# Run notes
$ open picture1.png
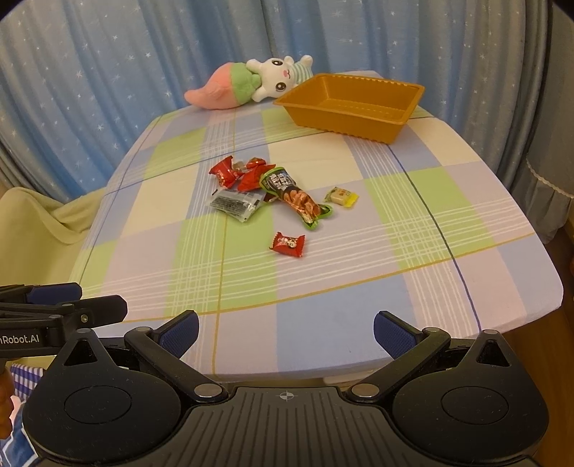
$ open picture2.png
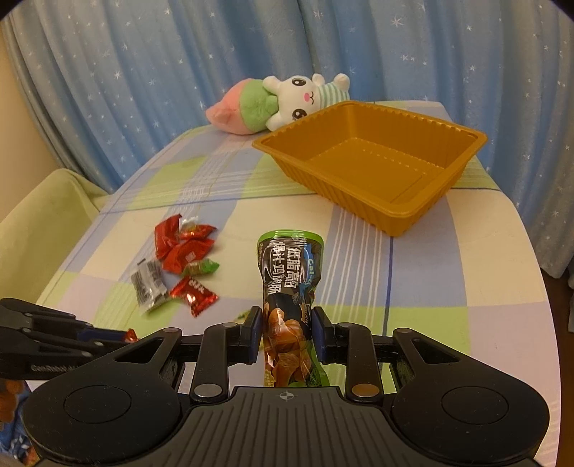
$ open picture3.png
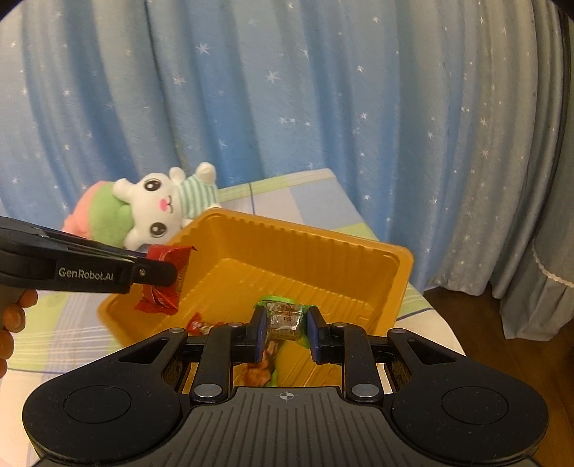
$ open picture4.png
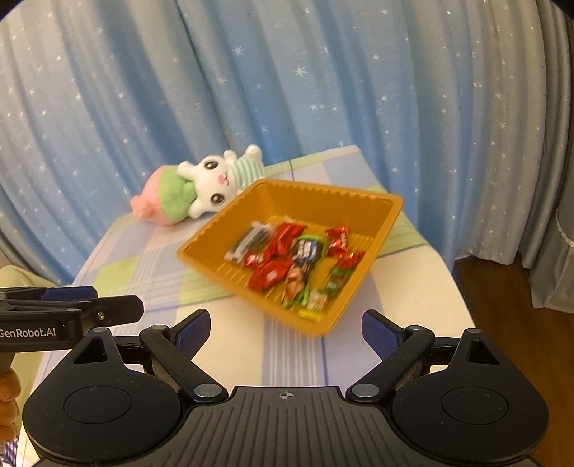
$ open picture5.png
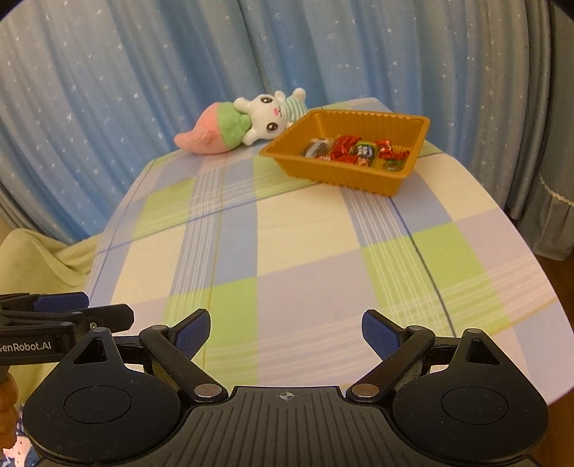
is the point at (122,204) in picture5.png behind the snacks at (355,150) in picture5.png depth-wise Yes.
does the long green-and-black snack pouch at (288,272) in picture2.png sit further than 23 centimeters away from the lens No.
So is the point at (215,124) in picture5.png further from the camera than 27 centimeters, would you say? Yes.
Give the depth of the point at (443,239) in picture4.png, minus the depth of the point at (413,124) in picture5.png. 44.3 centimeters.
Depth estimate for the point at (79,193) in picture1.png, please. 107.7 centimeters.
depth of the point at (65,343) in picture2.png 12.7 centimeters.
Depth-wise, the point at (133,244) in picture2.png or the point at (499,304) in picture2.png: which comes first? The point at (499,304) in picture2.png.
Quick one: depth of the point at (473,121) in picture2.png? 61.0 centimeters.
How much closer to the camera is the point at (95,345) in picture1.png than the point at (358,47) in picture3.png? 43.1 centimeters.
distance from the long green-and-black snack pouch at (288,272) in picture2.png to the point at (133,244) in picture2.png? 36.7 centimeters.
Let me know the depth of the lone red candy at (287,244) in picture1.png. 32.9 centimeters.
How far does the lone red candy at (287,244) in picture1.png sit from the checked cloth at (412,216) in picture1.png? 17.6 centimeters.
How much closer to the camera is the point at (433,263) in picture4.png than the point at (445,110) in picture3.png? 19.3 centimeters.
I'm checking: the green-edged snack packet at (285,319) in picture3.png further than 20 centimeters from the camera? No.
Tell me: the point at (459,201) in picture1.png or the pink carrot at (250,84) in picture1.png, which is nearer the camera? The point at (459,201) in picture1.png.
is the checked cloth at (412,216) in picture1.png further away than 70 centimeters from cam No.
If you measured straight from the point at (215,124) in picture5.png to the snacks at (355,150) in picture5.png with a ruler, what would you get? 34.1 centimeters.
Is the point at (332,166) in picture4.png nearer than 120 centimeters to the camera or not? Yes.
